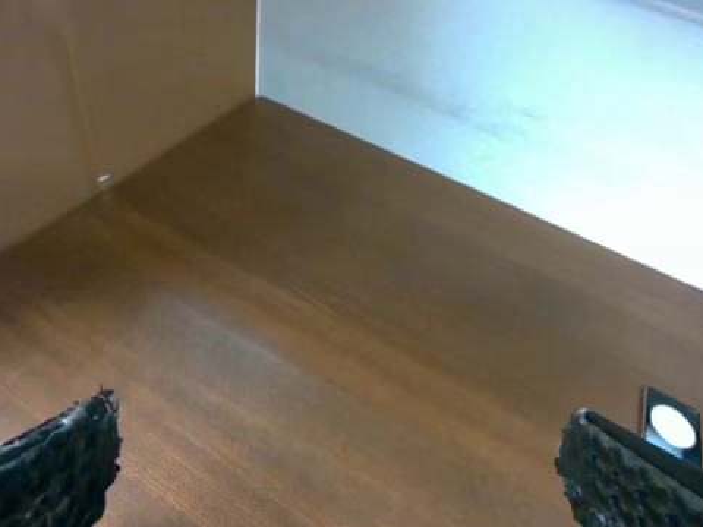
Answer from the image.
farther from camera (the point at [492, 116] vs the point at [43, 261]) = the point at [492, 116]
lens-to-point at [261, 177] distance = 797 millimeters
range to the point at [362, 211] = 793 millimeters
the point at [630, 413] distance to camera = 618 millimeters
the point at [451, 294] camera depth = 702 millimeters
